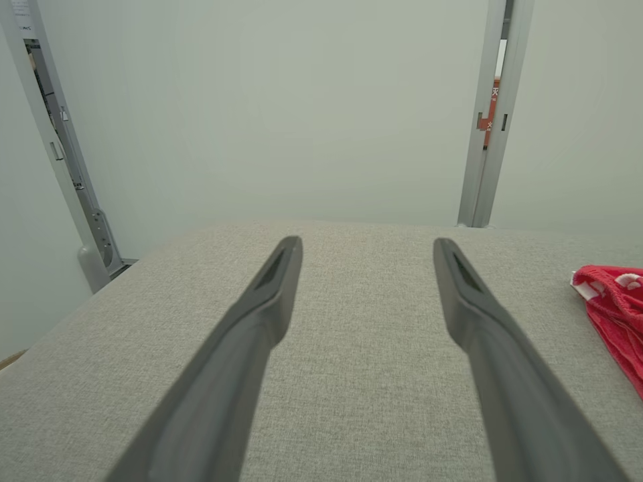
Question: What distance separates pixel (272,380) from the camera?
(A) 25.9 cm (B) 41.9 cm (C) 109.3 cm (D) 67.6 cm
Answer: (A)

Question: Depth difference? pixel (75,158) vs. pixel (540,58).
(A) 31.0 cm (B) 15.1 cm
Answer: (A)

Question: Does pixel (636,185) or pixel (402,235) sit farther from the camera?
(A) pixel (402,235) (B) pixel (636,185)
Answer: (B)

Question: For this image, is pixel (230,93) less than 40 cm away from the camera?
(A) No (B) Yes
Answer: (A)

Question: Quick one: depth of pixel (46,32)?
(A) 105.5 cm (B) 74.8 cm
Answer: (B)

